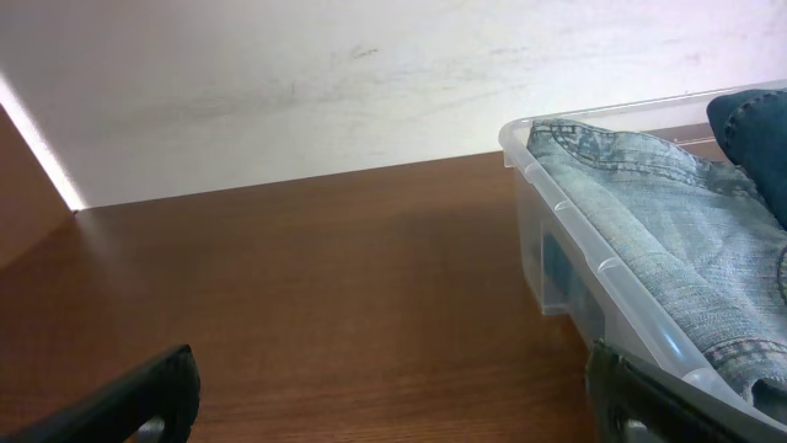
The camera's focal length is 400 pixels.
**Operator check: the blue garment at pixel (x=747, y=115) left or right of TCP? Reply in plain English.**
Right, that's it.

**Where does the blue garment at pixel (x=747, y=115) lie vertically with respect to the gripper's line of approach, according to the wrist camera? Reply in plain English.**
Just 1.8 centimetres up.

